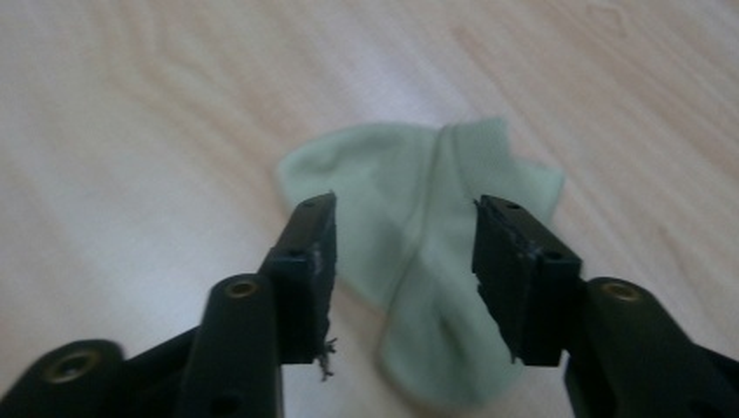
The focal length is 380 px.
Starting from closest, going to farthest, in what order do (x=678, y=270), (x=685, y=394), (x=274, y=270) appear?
(x=685, y=394) → (x=274, y=270) → (x=678, y=270)

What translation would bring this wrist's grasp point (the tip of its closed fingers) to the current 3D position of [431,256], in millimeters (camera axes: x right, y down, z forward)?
(15, 12, 31)

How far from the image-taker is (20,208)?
0.15 m

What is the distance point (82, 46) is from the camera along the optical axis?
0.16 metres

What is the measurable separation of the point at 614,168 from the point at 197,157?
0.17 m

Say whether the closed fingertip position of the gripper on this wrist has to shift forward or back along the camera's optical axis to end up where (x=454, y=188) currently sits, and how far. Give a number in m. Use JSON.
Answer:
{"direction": "forward", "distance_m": 0.037}

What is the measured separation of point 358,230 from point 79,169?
0.374ft

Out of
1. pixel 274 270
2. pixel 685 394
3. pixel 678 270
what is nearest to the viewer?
pixel 685 394

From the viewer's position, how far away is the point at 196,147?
0.500 ft

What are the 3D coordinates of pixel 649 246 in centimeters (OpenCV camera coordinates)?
(10.9, 1.5, 14.6)

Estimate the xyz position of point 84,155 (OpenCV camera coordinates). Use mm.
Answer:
(-114, -21, 151)

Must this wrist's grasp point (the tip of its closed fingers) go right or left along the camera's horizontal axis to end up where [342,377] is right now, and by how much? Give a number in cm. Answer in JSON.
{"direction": "left", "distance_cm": 1.8}

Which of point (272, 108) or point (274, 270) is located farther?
point (272, 108)

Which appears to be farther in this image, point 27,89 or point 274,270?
point 27,89

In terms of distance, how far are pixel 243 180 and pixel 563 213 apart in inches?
5.00

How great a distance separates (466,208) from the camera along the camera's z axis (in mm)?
148

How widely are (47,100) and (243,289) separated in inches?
5.99

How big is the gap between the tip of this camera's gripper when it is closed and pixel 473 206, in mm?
49

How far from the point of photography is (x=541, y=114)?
6.25 inches

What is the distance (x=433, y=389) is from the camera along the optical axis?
0.13 metres

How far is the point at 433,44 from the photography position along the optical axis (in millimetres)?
166

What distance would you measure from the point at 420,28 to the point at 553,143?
7.6 centimetres

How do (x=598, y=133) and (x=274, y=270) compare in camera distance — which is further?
(x=598, y=133)

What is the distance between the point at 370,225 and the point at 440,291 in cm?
3.6

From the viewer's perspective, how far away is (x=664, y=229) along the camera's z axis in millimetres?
148

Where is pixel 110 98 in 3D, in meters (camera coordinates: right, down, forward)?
(-0.108, -0.046, 0.157)

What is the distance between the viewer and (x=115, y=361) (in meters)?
0.06
